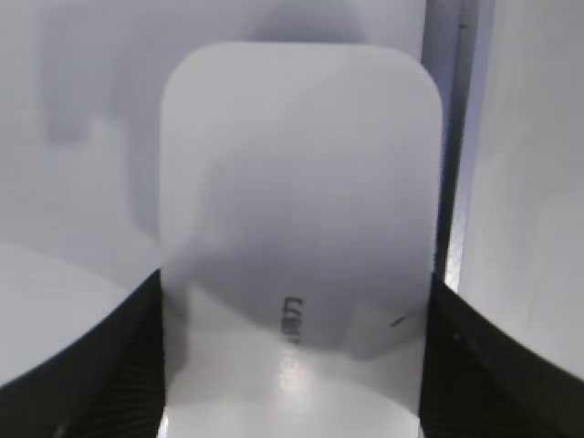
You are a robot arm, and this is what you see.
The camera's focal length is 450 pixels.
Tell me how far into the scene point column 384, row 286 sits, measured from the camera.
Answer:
About 10.4 cm.
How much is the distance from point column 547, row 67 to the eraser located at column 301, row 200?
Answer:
Approximately 10.1 cm.
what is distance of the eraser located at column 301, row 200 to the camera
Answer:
10.2 cm from the camera.
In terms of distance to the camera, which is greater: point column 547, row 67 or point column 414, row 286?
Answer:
Farther: point column 547, row 67
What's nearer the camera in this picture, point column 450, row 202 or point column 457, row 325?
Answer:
Going with point column 457, row 325.
